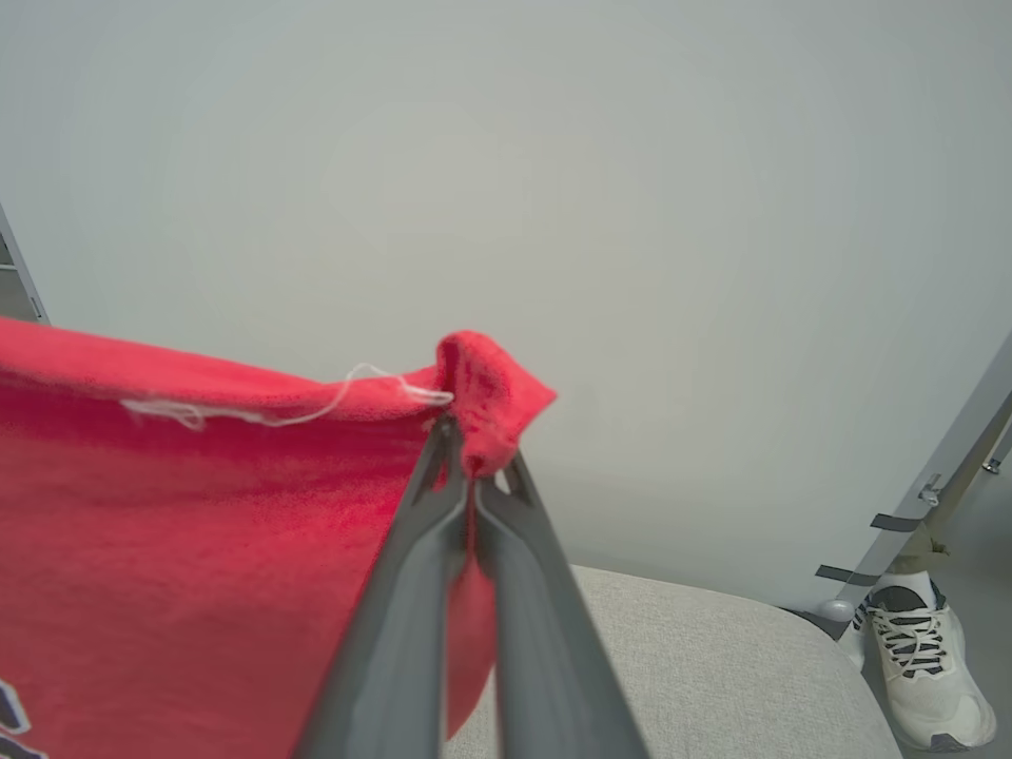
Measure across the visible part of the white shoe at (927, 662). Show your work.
Physical size ≈ 12.0 cm
Edge pixels: (884, 677), (965, 650)
Apparent size = √((965 − 884)² + (677 − 650)²) = 85 px
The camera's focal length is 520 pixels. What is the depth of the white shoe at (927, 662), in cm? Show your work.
Distance from the camera = focal length × physical size ÷ apparent size = 520 × 12.0 ÷ 85 = 73.4 cm
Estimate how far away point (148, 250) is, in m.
0.674
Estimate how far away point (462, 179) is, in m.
0.498
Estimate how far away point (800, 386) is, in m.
0.493
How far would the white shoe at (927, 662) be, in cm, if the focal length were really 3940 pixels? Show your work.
Distance from the camera = focal length × physical size ÷ apparent size = 3940 × 12.0 ÷ 85 = 556.2 cm
